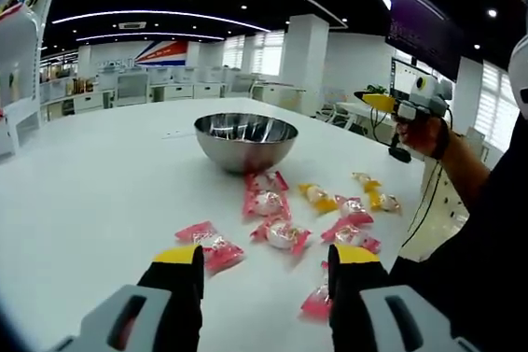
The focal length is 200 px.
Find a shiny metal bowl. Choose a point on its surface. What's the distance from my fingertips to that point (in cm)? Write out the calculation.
Where the fingertips would meet: at (263, 228), depth ~ 12.4 cm
Shiny metal bowl: at (243, 142), depth ~ 28.7 cm
Forward = object depth - fingertip depth = 28.7 - 12.4 = 16.3 cm
Right of the fingertips ~ -3.2 cm
Down from the fingertips ~ -6.6 cm
Total distance = sqrt(forward**2 + right**2 + down**2) = sqrt(16.3**2 + (-3.2)**2 + (-6.6)**2) = 17.9 cm
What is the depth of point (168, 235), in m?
0.208
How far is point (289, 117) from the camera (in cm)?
93.2
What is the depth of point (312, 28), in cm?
366.1
